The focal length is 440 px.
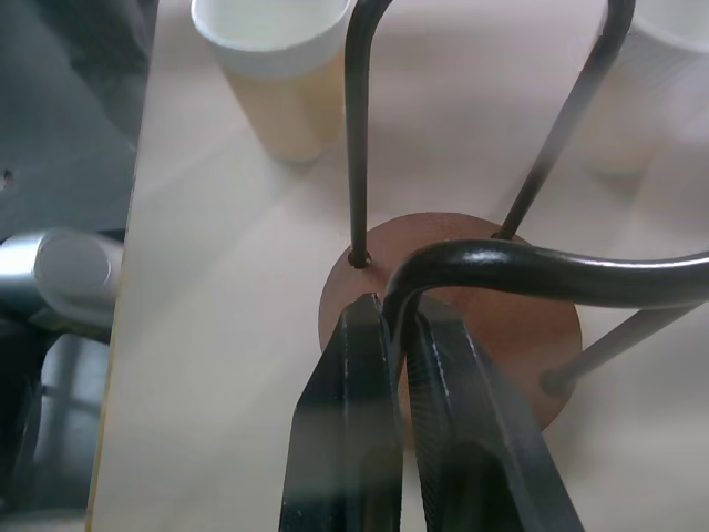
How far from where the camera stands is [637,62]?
0.18 m

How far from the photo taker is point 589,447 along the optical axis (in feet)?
0.61

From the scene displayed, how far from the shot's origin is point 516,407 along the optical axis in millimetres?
64

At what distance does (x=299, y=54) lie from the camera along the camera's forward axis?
190 millimetres

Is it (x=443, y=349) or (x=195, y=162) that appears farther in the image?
(x=195, y=162)

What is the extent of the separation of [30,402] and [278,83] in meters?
0.32

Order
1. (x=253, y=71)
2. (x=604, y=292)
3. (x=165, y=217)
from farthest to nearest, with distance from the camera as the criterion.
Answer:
(x=165, y=217), (x=253, y=71), (x=604, y=292)

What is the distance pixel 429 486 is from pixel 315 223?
0.19m

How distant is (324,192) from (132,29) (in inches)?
31.87

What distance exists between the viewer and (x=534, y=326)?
14.7cm

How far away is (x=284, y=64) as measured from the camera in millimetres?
192

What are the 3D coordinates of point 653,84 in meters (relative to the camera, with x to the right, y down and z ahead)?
(0.133, -0.079, 0.189)

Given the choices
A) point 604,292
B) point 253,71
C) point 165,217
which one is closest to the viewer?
point 604,292

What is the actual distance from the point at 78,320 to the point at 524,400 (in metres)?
0.42

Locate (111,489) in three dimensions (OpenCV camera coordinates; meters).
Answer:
(-0.103, 0.097, 0.186)

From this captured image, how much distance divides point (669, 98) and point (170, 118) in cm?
27.3

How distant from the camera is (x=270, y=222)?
9.57 inches

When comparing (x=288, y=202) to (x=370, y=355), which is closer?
(x=370, y=355)

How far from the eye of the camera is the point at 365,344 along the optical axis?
0.07 metres

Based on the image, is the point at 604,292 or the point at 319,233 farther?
the point at 319,233

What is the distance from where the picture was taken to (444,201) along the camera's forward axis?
0.796 ft

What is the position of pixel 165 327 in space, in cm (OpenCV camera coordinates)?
(-9.2, 3.1, 21.7)

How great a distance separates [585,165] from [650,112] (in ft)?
0.15
